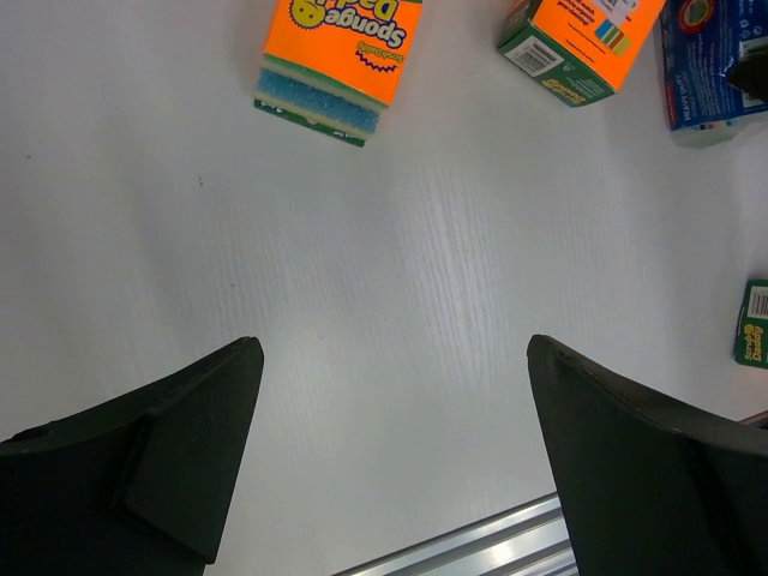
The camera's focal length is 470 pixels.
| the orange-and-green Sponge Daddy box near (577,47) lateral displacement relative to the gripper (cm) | right by 10.6 |
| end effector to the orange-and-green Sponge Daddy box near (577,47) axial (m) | 0.201 |
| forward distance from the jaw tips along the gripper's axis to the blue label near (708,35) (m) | 0.247 |
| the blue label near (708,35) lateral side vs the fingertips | right |
